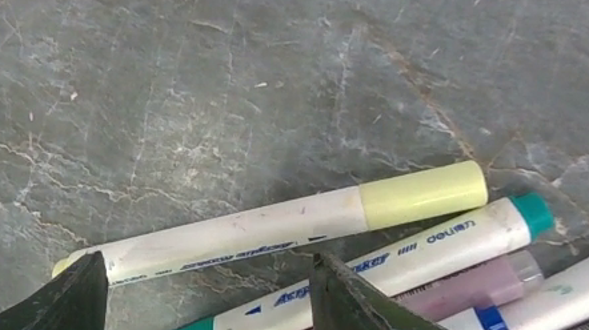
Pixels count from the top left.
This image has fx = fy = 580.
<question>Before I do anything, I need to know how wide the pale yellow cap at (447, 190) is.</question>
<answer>approx. 1.2 centimetres</answer>
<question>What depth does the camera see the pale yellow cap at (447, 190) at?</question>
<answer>approx. 14.7 centimetres</answer>
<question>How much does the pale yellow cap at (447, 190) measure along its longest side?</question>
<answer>approx. 3.1 centimetres</answer>
